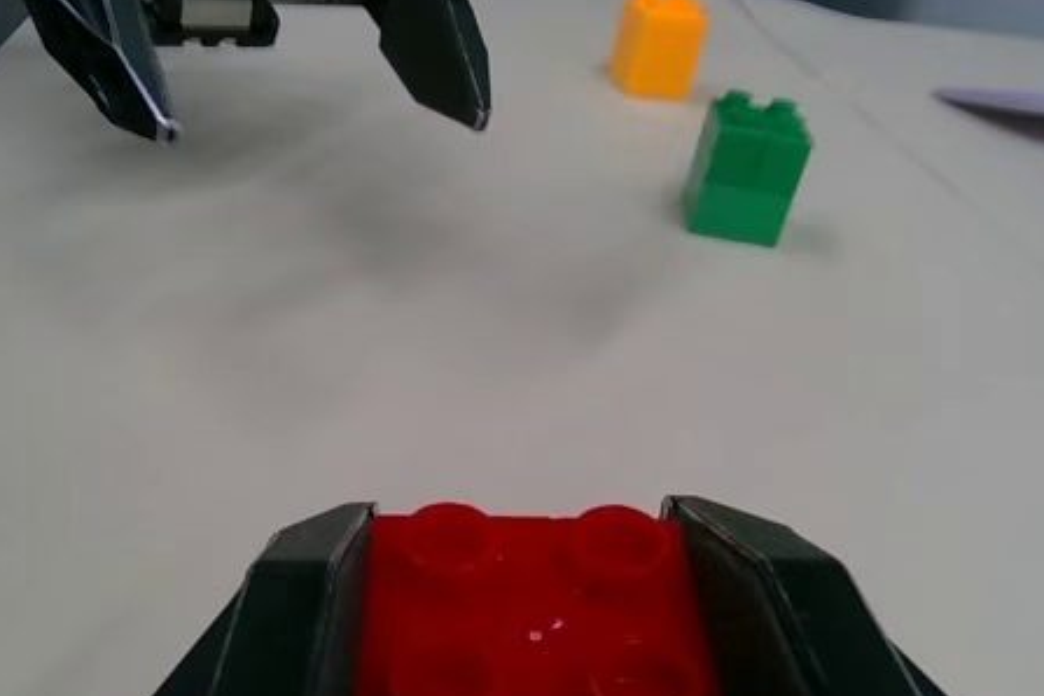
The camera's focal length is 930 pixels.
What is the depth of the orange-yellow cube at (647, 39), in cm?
43.6
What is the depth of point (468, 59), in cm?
24.4
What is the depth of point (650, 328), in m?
0.27
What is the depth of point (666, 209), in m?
0.33
